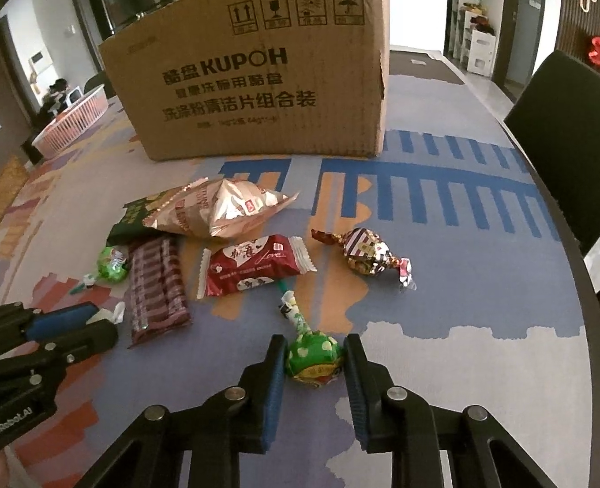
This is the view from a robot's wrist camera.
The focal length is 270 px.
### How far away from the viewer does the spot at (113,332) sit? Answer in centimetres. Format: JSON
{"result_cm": 13}

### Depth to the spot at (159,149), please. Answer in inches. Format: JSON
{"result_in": 9}

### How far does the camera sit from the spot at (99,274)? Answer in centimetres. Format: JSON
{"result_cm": 16}

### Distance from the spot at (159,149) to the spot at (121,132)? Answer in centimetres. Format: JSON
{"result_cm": 23}

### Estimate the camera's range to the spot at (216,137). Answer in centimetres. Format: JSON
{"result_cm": 22}

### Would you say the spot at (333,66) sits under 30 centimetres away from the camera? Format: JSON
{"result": true}

